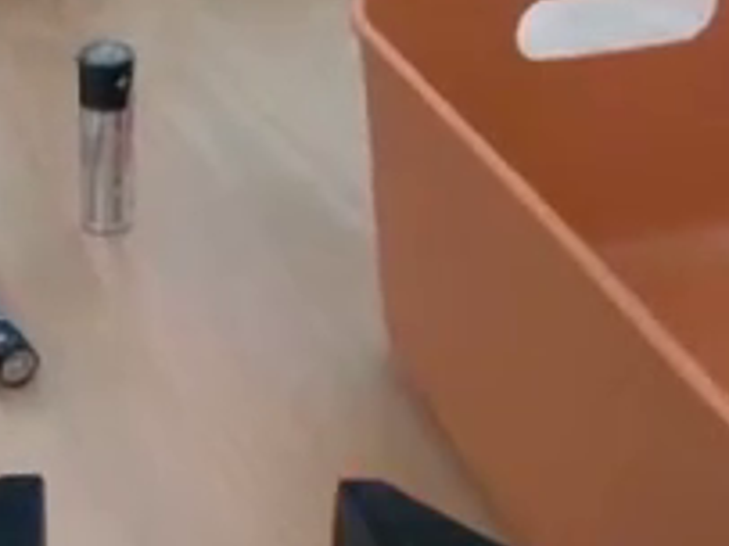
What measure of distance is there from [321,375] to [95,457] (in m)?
0.055

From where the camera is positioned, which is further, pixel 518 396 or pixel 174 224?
pixel 174 224

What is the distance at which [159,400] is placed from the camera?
24.9cm

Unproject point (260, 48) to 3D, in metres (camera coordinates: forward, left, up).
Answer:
(0.399, 0.037, 0.076)

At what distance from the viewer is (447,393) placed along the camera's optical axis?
0.231m

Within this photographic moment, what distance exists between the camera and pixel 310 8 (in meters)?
0.429

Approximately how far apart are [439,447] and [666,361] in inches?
4.14

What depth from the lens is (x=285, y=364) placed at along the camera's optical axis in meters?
0.263

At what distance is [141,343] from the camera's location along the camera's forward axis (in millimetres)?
265

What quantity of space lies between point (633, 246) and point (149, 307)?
11.6 cm

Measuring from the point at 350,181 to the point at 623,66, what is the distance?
82 mm

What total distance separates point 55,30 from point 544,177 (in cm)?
20.1

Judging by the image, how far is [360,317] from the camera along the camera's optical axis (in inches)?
11.01

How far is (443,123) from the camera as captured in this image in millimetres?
191

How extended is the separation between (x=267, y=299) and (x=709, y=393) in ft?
0.508

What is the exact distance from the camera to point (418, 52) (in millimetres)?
253

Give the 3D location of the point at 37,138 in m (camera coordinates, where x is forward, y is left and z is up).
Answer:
(0.340, 0.098, 0.041)

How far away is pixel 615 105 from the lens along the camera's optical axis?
0.283 metres

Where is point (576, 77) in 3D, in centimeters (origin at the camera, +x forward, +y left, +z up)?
(27.5, -4.4, 4.3)

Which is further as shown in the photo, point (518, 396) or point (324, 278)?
point (324, 278)
